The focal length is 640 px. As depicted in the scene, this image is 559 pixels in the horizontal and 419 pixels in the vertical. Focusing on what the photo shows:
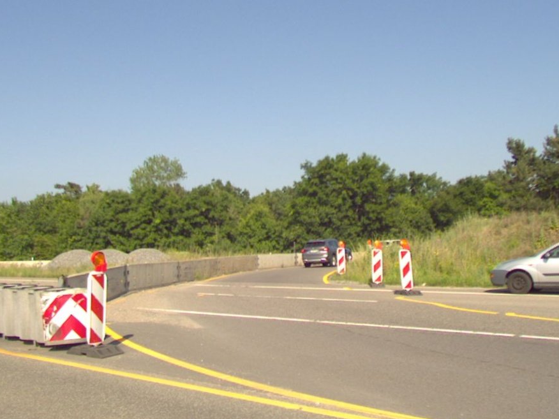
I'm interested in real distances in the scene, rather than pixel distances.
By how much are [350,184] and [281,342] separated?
56793 millimetres

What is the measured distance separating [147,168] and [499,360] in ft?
217

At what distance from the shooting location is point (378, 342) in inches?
363

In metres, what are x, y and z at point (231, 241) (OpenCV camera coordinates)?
(-5.25, 3.36, 68.65)

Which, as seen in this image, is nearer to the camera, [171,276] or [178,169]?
[171,276]

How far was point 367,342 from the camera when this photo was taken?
9348 mm

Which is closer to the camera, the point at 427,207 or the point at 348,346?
the point at 348,346

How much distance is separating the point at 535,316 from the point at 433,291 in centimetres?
654

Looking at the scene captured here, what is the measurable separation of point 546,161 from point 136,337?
37.9 metres

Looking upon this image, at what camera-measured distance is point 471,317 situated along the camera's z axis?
11.5 m

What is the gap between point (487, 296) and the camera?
16.2m

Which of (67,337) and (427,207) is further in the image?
(427,207)

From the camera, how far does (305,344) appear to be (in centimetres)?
923

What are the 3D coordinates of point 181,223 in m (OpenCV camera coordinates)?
(-10.23, 1.45, 65.80)

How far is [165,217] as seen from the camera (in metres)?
65.8

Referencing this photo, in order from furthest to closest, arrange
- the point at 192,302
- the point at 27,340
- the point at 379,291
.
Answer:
the point at 379,291 > the point at 192,302 > the point at 27,340

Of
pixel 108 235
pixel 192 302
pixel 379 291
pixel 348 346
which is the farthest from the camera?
pixel 108 235

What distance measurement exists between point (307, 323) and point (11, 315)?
5139mm

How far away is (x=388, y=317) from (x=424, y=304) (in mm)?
2347

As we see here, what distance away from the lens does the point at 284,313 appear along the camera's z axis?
1303cm

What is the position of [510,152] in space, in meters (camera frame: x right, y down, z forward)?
(16.11, -3.80, 45.91)

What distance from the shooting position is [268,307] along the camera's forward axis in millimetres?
14343

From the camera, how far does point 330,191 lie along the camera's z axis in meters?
74.8
